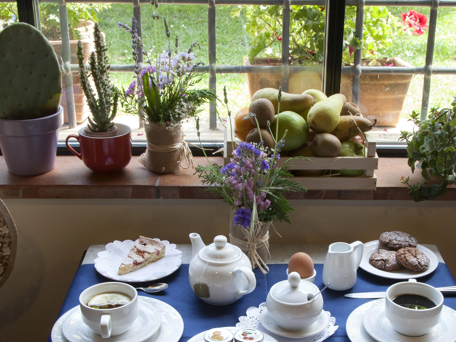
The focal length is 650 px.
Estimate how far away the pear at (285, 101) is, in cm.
179.8
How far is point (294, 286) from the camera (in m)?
1.36
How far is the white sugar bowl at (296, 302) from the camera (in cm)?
136.3
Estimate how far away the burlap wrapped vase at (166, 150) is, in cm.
187.8
